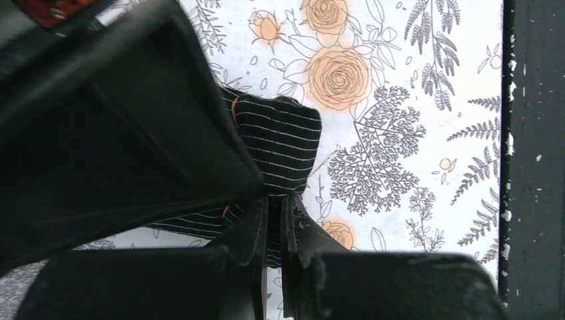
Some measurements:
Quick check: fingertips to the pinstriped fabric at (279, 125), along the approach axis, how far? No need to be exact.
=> The pinstriped fabric at (279, 125) is 2 cm ahead.
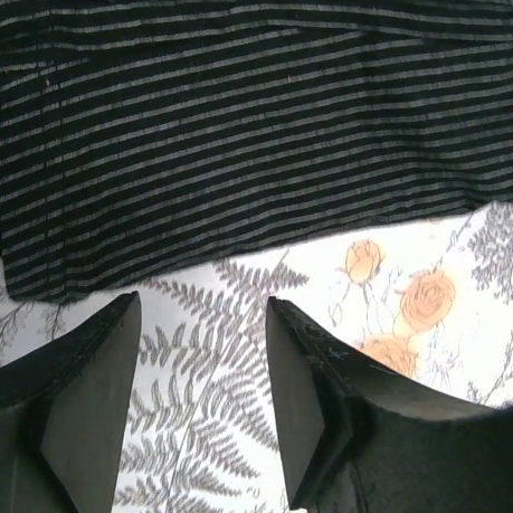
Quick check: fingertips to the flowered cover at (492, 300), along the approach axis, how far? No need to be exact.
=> The flowered cover at (492, 300) is 4 cm ahead.
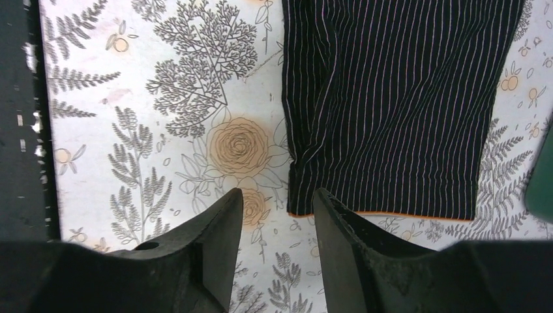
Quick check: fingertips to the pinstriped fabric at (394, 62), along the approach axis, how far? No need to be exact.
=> The pinstriped fabric at (394, 62) is 9 cm ahead.
